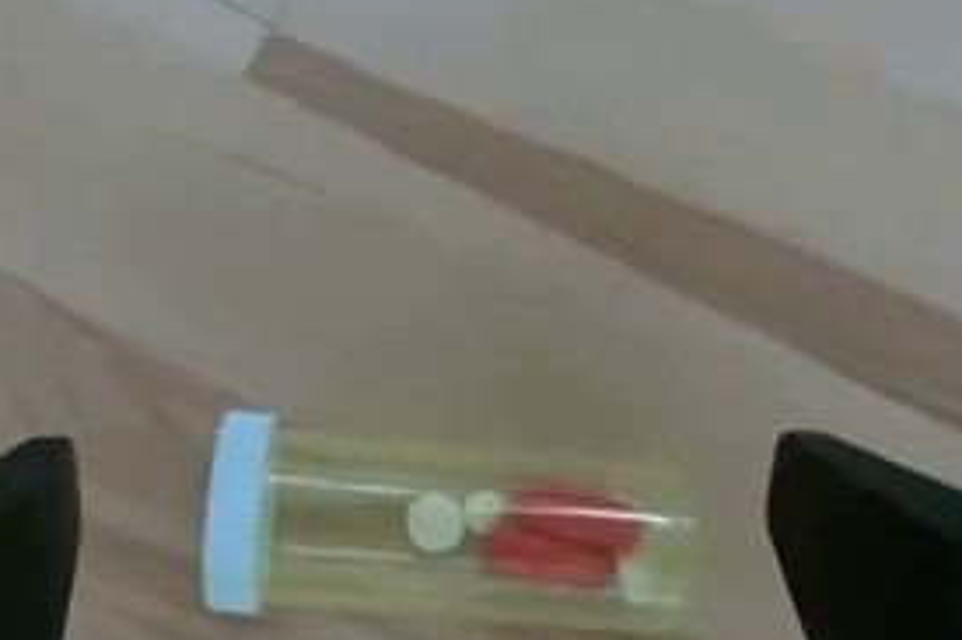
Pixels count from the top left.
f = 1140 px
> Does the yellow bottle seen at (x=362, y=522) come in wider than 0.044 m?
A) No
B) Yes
A
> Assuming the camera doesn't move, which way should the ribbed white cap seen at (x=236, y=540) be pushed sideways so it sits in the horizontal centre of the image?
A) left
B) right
B
